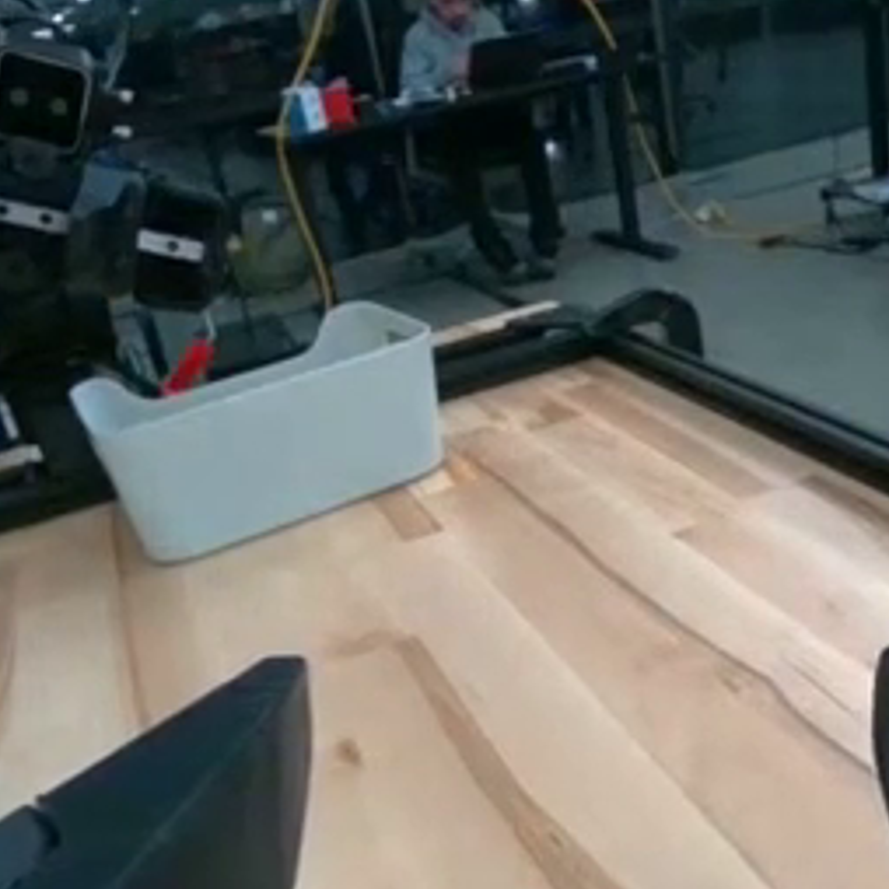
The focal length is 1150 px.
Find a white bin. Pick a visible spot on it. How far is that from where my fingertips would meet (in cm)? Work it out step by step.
Where the fingertips would meet: pixel (616, 715), depth ≈ 10.9 cm
White bin: pixel (239, 456), depth ≈ 60.2 cm
Ahead = object depth − fingertip depth = 60.2 − 10.9 = 49.3 cm
Right of the fingertips ≈ -15.0 cm
Down from the fingertips ≈ -5.2 cm
Total distance = √(ahead² + right² + down²) = √(49.3² + (-15.0)² + (-5.2)²) = 51.8 cm
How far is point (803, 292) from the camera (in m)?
3.863
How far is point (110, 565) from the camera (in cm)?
63.7
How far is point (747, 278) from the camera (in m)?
4.127
